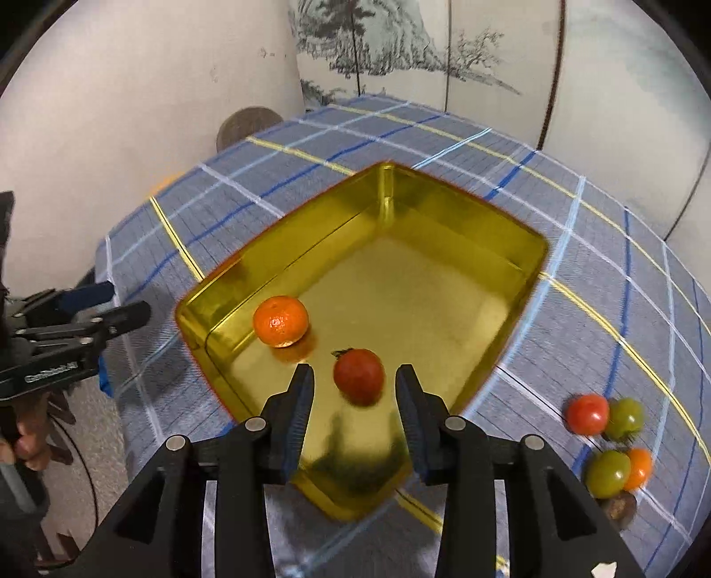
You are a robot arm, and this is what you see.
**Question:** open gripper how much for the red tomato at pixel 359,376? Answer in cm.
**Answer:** Approximately 3.1 centimetres

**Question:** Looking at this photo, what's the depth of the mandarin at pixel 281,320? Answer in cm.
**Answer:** Approximately 17.1 centimetres

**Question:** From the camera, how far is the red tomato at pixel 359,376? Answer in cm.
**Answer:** Approximately 15.1 centimetres

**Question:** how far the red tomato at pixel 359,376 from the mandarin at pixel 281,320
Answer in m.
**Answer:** Approximately 0.062 metres

